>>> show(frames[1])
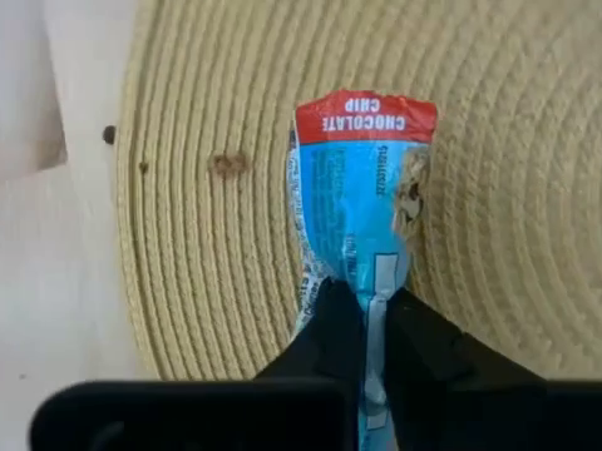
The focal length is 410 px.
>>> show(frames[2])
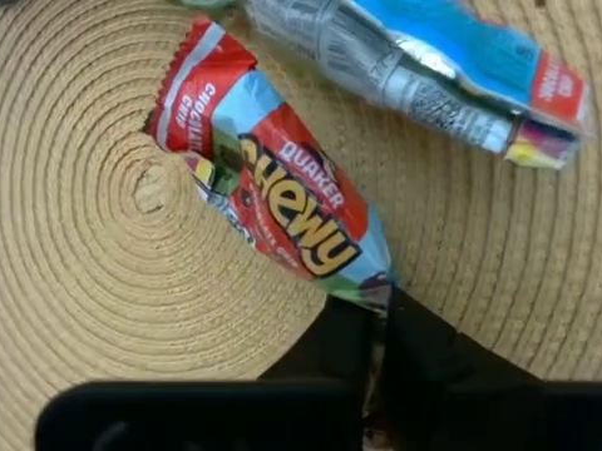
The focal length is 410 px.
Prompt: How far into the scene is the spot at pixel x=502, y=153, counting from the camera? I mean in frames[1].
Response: 9.1 centimetres

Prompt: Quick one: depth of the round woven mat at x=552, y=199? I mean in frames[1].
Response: 8.8 centimetres

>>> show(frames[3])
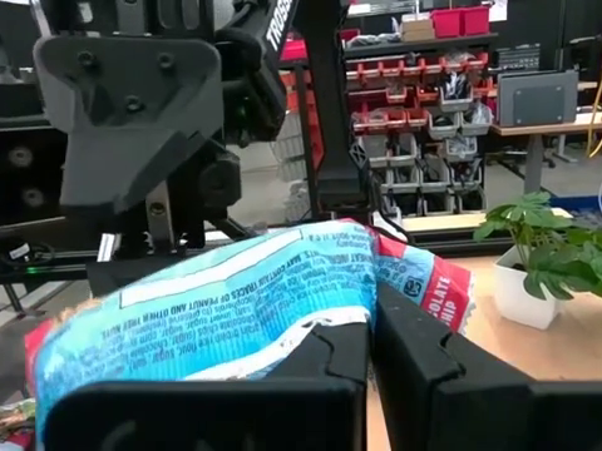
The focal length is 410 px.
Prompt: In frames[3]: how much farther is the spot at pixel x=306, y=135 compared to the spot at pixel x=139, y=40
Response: 222.6 centimetres

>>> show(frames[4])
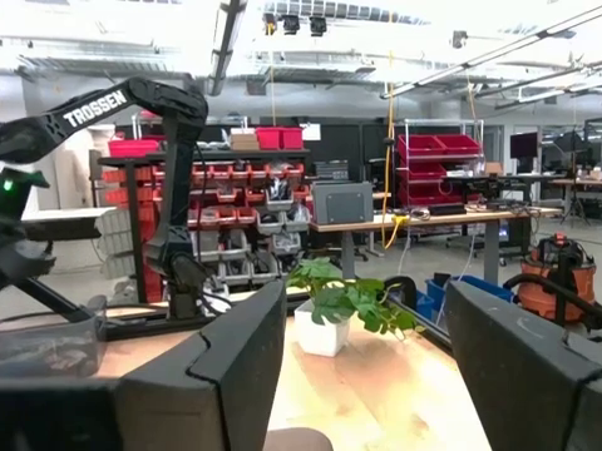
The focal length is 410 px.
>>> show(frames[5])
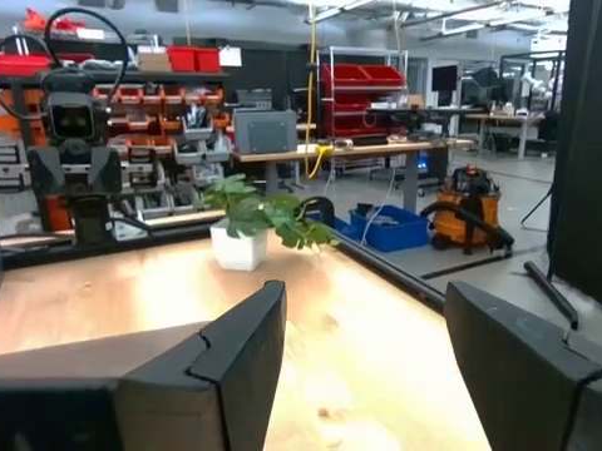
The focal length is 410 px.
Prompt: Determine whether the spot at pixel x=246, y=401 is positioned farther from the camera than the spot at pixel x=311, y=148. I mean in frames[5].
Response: no

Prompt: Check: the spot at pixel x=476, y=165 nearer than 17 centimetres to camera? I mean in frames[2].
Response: yes

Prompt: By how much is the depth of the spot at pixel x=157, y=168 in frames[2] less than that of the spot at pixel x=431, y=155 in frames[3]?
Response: 205.3 centimetres

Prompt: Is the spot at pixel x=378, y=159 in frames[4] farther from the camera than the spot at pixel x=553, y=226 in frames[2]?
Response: yes

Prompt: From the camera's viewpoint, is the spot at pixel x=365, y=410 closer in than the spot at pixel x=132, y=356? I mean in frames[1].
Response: yes

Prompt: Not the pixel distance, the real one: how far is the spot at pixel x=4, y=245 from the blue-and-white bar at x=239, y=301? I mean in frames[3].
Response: 77.9 centimetres

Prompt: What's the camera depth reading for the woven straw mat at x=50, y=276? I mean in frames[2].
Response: 15.0 centimetres

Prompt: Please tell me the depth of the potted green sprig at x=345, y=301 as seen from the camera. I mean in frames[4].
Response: 52.3 centimetres

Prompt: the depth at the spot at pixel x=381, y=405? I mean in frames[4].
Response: 45.1 centimetres

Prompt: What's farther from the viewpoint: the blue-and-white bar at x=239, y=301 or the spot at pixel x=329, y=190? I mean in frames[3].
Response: the spot at pixel x=329, y=190

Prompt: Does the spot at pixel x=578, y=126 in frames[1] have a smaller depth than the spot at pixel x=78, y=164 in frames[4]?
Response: yes

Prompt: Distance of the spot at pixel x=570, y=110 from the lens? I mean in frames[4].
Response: 508.4 centimetres

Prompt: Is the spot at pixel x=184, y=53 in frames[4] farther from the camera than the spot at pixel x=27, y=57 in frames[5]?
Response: yes

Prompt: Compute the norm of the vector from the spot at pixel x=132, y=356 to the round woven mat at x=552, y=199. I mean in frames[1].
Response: 12.8 centimetres

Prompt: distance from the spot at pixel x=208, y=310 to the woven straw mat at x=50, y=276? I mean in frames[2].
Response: 6.4 centimetres

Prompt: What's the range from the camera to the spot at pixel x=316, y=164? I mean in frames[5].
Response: 245.4 centimetres

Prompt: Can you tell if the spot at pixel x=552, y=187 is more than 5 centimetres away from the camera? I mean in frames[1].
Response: yes

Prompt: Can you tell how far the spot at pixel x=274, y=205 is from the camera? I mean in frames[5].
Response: 56.6 centimetres

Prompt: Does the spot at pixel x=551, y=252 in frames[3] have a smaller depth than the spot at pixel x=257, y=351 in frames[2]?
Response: no

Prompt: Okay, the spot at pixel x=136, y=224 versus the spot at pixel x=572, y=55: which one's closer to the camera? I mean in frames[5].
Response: the spot at pixel x=136, y=224

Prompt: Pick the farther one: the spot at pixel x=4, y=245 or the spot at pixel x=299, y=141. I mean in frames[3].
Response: the spot at pixel x=299, y=141

